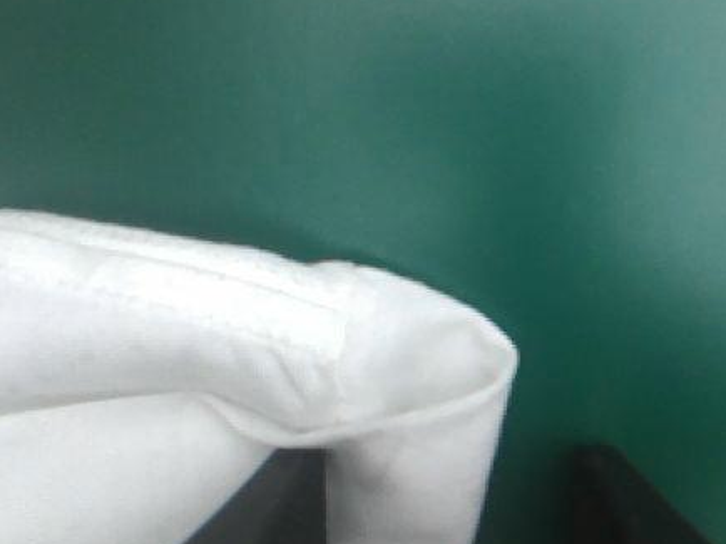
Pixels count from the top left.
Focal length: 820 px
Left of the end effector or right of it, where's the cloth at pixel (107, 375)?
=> left
